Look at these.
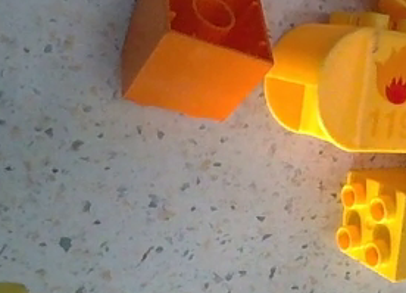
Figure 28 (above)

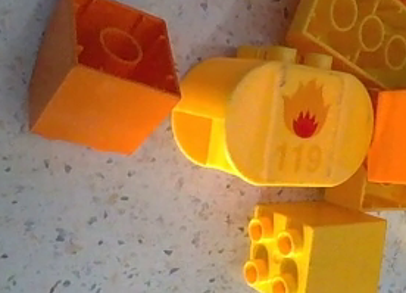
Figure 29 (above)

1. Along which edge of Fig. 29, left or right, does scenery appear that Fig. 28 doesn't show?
right
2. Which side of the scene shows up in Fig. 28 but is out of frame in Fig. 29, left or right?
left
